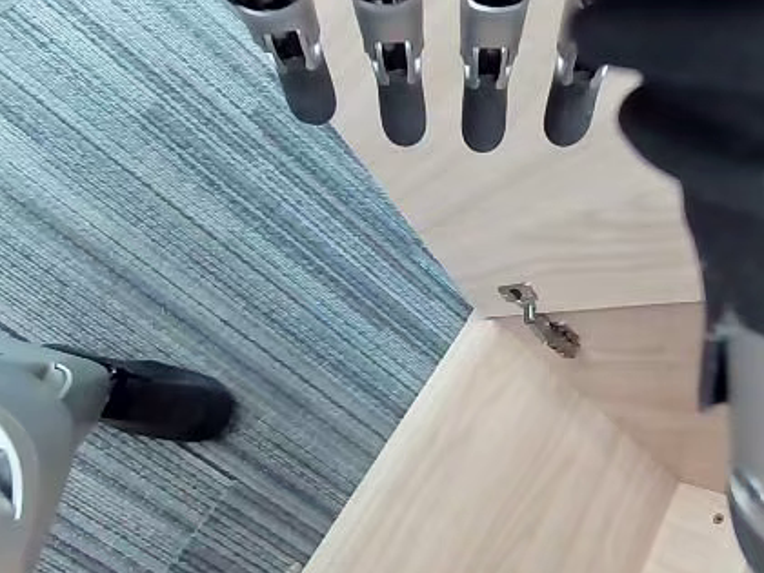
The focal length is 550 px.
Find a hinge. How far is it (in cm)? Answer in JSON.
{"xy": [550, 331], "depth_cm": 57.2}
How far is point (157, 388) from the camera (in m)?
0.54
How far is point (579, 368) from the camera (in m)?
0.62
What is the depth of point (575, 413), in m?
0.68
